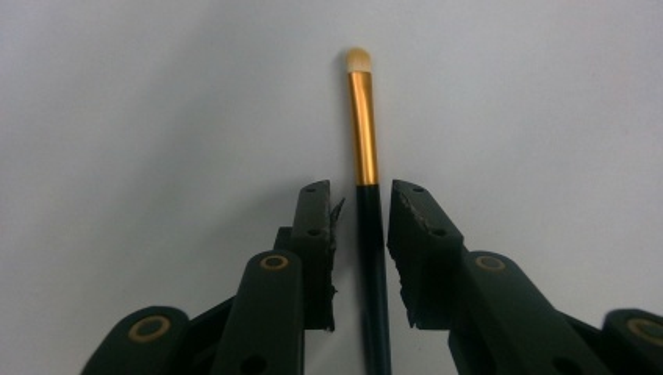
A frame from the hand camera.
i need the depth for the small brush located at (368, 203)
Answer in cm. -> About 10.6cm.
How far from the small brush located at (368, 203) is point (566, 158)? Answer in cm. -> About 7.8cm.
Give me the range from the camera to point (125, 247). Answer in cm. -> About 11.4cm.
Depth to point (163, 292), please. Answer in cm. -> About 11.6cm.
camera to point (634, 66) distance pls
Answer in cm. -> About 12.2cm.
For this image, determine the depth of point (240, 213). Answer in cm. -> About 11.6cm.
